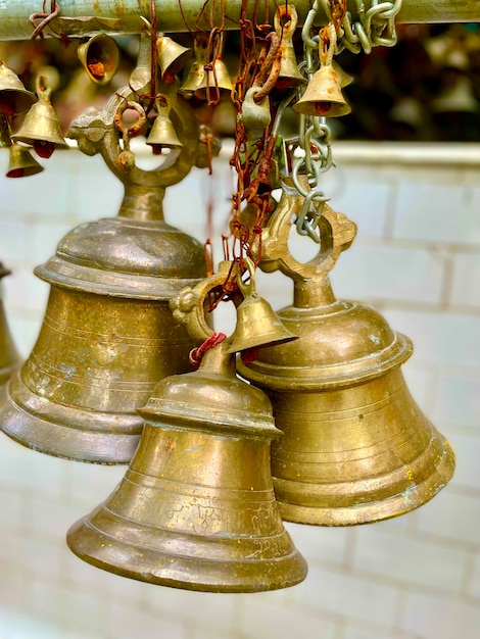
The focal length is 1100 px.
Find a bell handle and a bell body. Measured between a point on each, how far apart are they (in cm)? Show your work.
Bell handle: at (281, 235), depth: about 94.8 cm
Bell body: at (196, 493), depth: about 89.7 cm
Offset in the image plane: about 22.5 cm
Depth offset = 94.8 - 89.7 = 5.1 cm
Total distance = sqrt(offset in the image plane^2 + depth offset^2) = sqrt(22.5^2 + 5.1^2) = 23.1 cm
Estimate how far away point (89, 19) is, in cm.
101.7
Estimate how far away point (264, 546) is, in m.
0.90
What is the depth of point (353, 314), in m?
1.00
